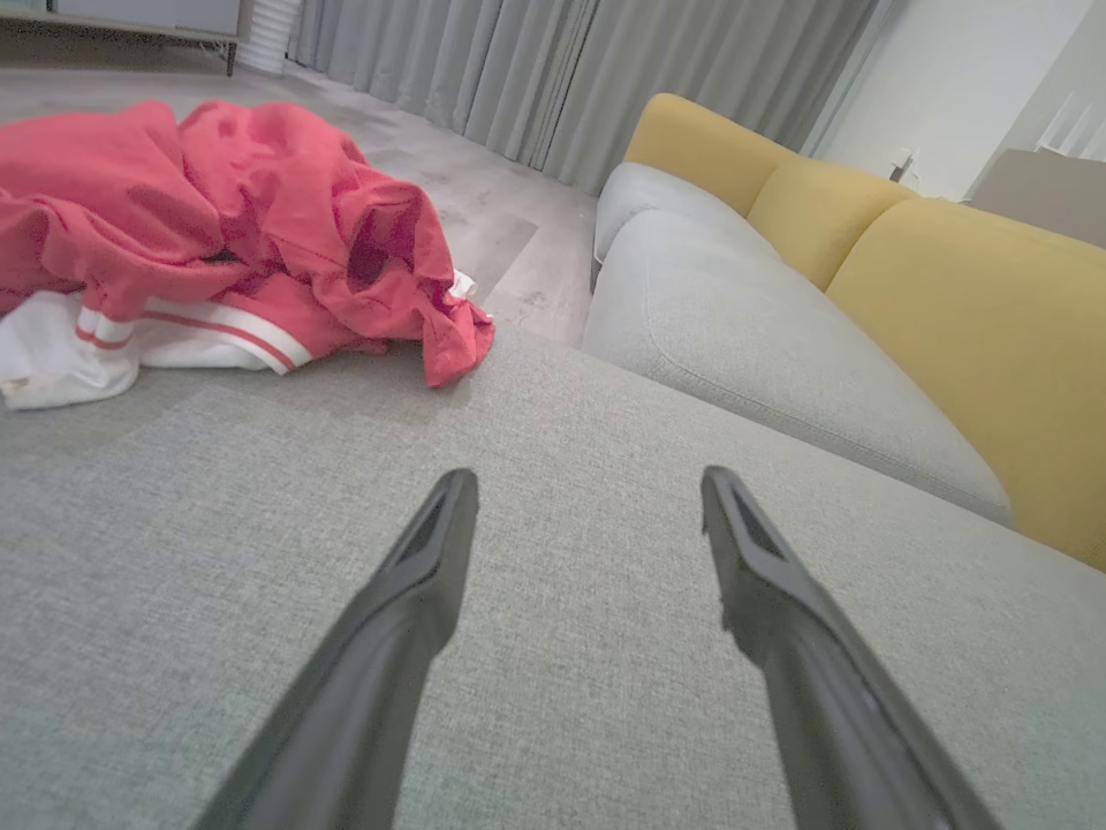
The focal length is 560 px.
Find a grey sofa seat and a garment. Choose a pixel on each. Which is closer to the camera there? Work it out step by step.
Grey sofa seat: at (711, 318), depth: about 75.6 cm
Garment: at (245, 251), depth: about 26.5 cm
Depths: 26.5 < 75.6
Answer: garment
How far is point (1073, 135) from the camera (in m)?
1.523
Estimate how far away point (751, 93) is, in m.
3.223
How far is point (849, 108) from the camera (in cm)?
283.9
